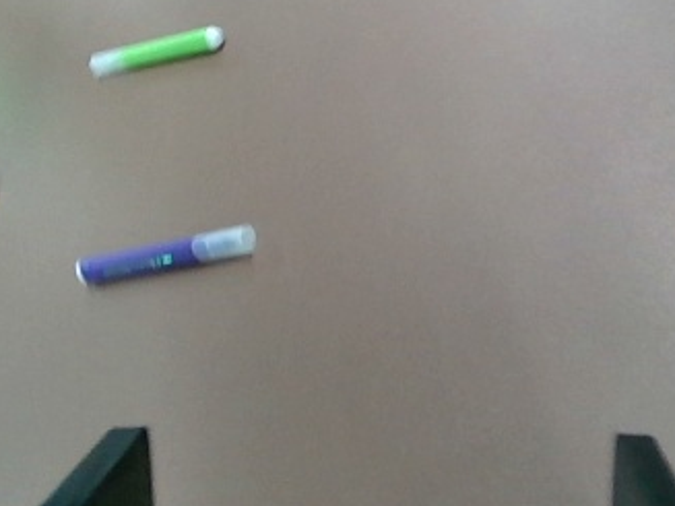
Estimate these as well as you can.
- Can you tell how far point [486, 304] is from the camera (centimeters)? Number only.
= 36.6
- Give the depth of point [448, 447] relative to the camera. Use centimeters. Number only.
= 34.5
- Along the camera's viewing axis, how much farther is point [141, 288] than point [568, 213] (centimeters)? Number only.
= 13.8
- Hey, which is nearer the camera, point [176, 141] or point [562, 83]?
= point [562, 83]
